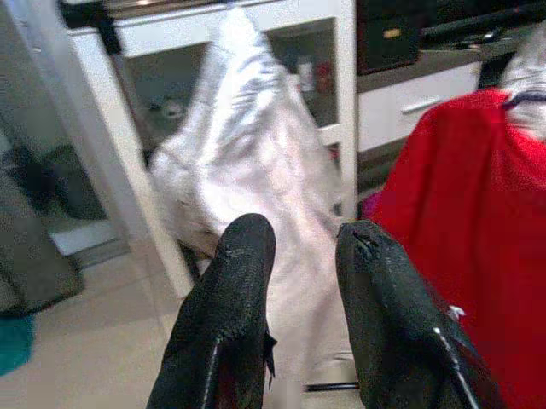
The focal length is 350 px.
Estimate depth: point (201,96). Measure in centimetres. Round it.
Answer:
Roughly 35 cm from the viewpoint.
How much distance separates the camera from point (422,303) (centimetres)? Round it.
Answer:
The depth is 6 cm.
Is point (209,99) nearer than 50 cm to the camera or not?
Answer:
yes
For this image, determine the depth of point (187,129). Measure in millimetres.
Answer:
It's about 337 mm away.
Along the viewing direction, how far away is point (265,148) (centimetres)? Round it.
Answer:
Somewhere near 45 cm.
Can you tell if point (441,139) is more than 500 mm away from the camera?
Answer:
no
